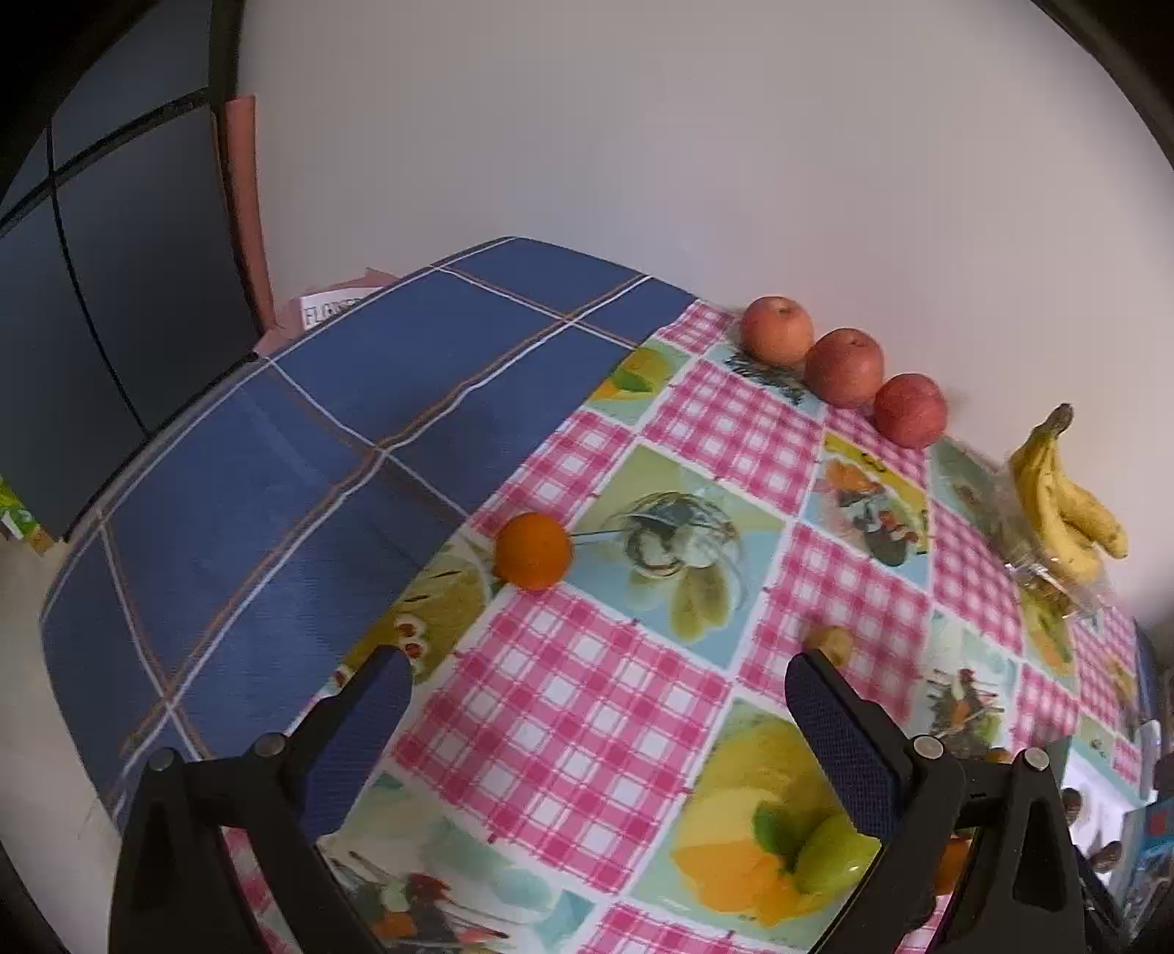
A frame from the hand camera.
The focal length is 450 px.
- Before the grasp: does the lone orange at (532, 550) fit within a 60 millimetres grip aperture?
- Yes
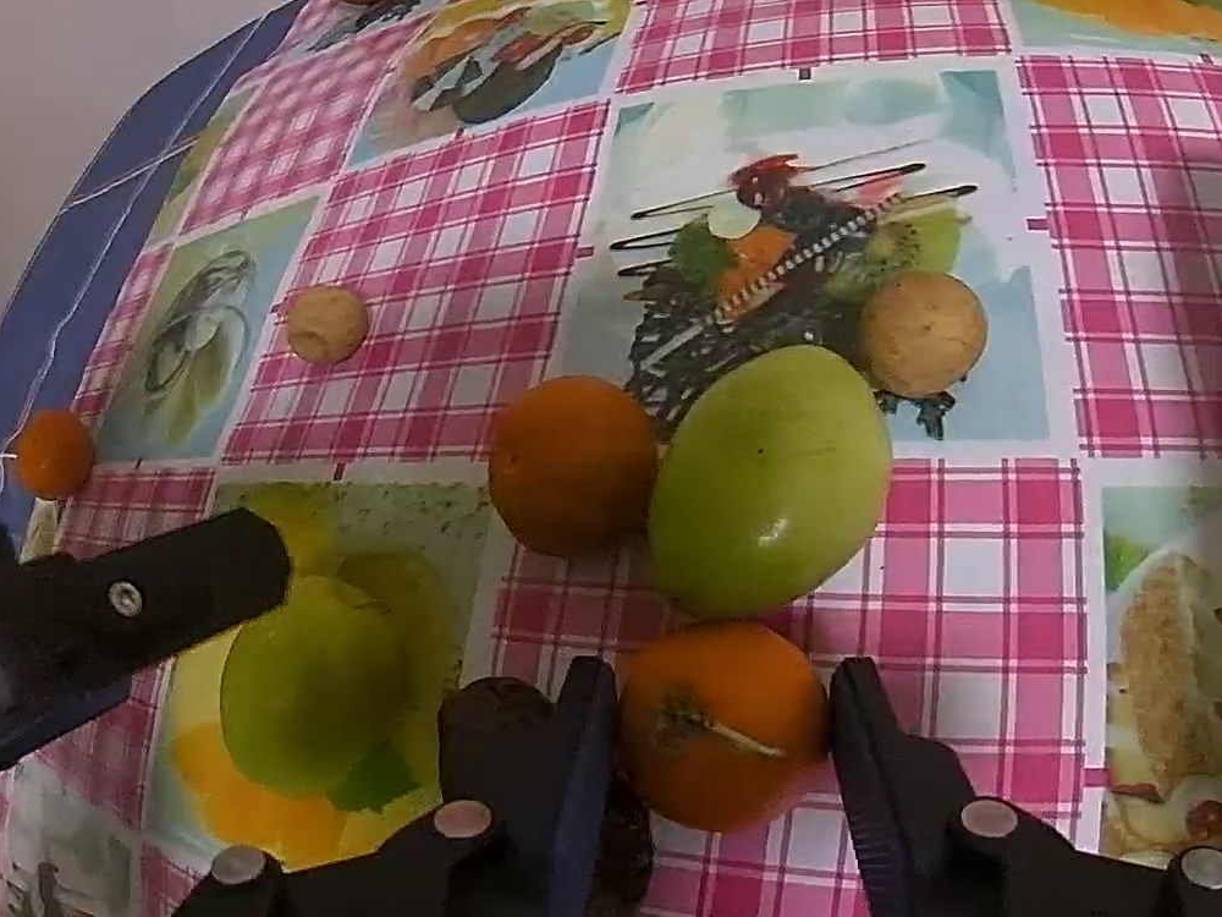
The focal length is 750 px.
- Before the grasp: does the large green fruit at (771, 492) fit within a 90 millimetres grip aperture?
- Yes
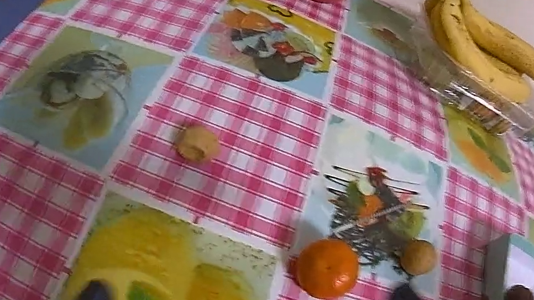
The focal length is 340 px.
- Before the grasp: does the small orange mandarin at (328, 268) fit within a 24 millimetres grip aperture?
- No
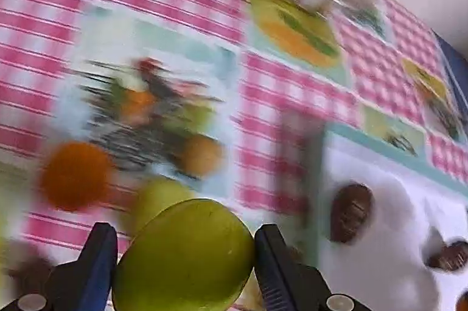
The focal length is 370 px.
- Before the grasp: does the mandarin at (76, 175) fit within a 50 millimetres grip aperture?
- Yes
